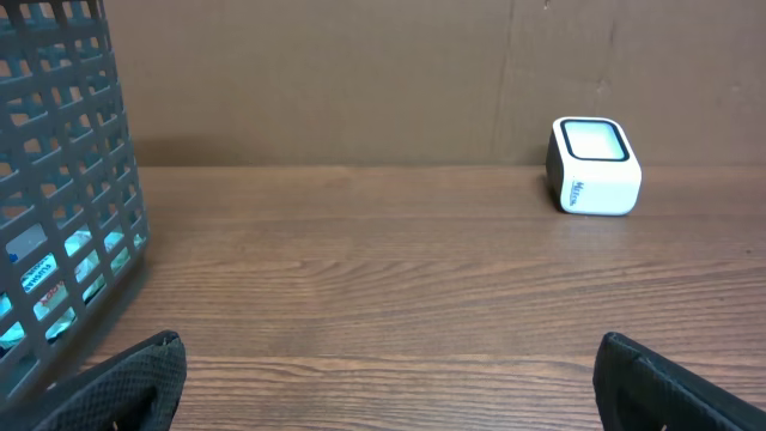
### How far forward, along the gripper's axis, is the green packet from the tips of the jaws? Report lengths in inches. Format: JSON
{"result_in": 5.4}

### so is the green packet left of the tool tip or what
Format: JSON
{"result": true}

